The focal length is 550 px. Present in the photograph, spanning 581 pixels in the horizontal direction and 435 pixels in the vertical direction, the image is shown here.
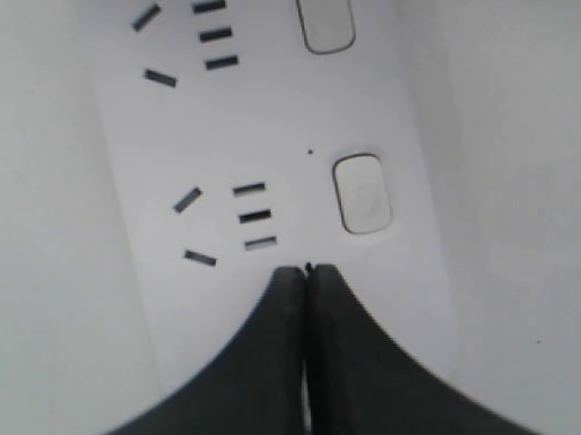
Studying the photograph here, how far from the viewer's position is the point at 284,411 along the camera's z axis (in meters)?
0.065

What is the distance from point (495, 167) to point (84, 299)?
0.373 ft

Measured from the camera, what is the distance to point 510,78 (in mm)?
142

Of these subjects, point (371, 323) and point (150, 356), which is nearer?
point (371, 323)

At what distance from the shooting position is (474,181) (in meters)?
0.145

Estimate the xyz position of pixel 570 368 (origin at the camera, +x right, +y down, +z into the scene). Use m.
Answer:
(0.075, 0.040, 0.152)

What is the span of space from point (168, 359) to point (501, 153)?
9.7 centimetres

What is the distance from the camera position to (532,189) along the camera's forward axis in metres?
0.145

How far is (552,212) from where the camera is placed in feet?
0.480

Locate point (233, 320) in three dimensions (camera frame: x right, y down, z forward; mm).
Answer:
(-13, 23, 128)

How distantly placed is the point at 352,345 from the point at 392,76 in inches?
2.54

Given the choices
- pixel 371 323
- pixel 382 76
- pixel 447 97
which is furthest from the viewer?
pixel 447 97

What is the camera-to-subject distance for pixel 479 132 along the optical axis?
0.143 m

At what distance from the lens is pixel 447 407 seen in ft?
0.219

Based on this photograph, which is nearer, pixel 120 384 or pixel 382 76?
pixel 382 76

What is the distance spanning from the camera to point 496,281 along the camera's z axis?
0.489 ft

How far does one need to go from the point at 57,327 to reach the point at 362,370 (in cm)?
10.4
